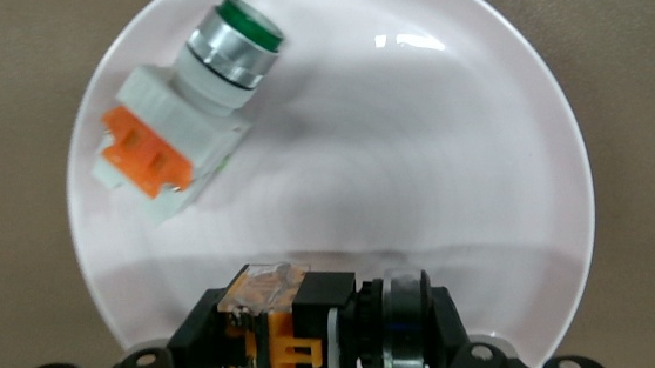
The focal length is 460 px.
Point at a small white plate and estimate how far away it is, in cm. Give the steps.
Position in the image: (414, 140)
Edges: (73, 138), (587, 163)
Size in pixels = √((587 − 73)² + (163 − 138)²) = 515 px
True size ≈ 17.5 cm
Depth = focal length × true size / size in pixels = 460 × 17.5 / 515 = 15.6 cm
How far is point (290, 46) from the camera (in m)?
0.16
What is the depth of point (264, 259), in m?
0.18
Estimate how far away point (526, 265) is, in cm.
16.1
